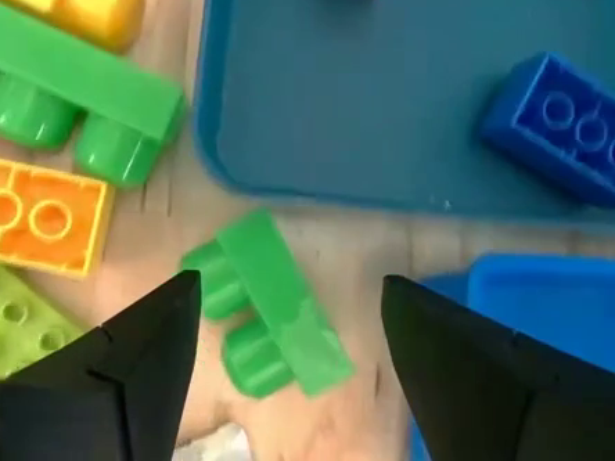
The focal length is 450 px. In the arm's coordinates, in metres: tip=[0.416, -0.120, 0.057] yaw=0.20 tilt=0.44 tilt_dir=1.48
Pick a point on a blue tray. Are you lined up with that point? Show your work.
Blue tray: at (414, 115)
Spot straight below the gripper: (263, 277)
Gap right in the picture ≈ 0.067 m
Gap up in the picture ≈ 0.065 m
Picture right, in the arm's axes = (cos(yaw), sin(yaw)) = (cos(0.20), sin(0.20)) = (0.980, 0.199)
Picture up, in the arm's axes = (-sin(yaw), cos(yaw)) = (-0.199, 0.980)
Move = gap right · picture right + gap up · picture up = 0.067 · (0.980, 0.199) + 0.065 · (-0.199, 0.980) = (0.053, 0.077) m
New position = tip + move = (0.416, -0.120) + (0.053, 0.077) = (0.469, -0.043) m
Length of the move = √(0.053² + 0.077²) = 0.093 m
Lined up (within 0.02 m)? 0.093 ≥ 0.02, so no
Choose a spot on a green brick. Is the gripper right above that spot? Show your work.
Green brick: at (270, 302)
Spot straight below the gripper: (263, 277)
Gap right in the picture ≈ 0.003 m
Gap up in the picture ≈ -0.008 m
Picture right, in the arm's axes = (cos(yaw), sin(yaw)) = (cos(0.20), sin(0.20)) = (0.980, 0.199)
Picture up, in the arm's axes = (-sin(yaw), cos(yaw)) = (-0.199, 0.980)
Move = gap right · picture right + gap up · picture up = 0.003 · (0.980, 0.199) + (-0.008) · (-0.199, 0.980) = (0.005, -0.007) m
New position = tip + move = (0.416, -0.120) + (0.005, -0.007) = (0.421, -0.127) m
Length of the move = √(0.005² + (-0.007)²) = 0.009 m
Lined up (within 0.02 m)? 0.009 < 0.02, so yes
